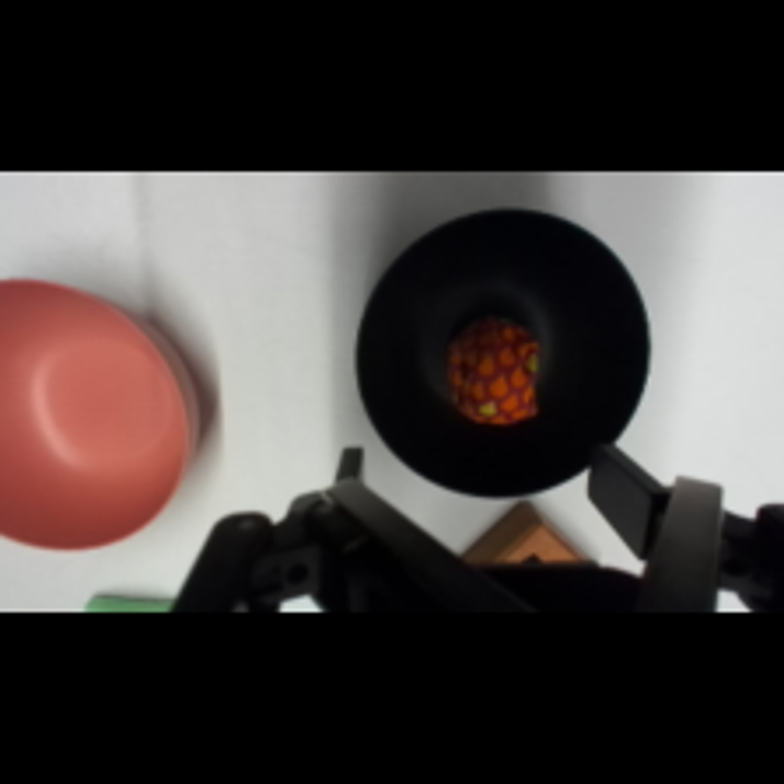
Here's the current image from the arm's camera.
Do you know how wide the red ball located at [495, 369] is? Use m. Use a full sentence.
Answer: The width across the red ball located at [495, 369] works out to 0.058 m.
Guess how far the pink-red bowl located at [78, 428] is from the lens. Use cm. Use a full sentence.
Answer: From where the picture was taken, the pink-red bowl located at [78, 428] is about 32.3 cm away.
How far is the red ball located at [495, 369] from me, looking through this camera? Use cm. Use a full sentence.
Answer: From the lens, the red ball located at [495, 369] is about 28.1 cm away.
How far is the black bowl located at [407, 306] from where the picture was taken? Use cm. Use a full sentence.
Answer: The z-distance from the camera to the black bowl located at [407, 306] is 29.6 cm.
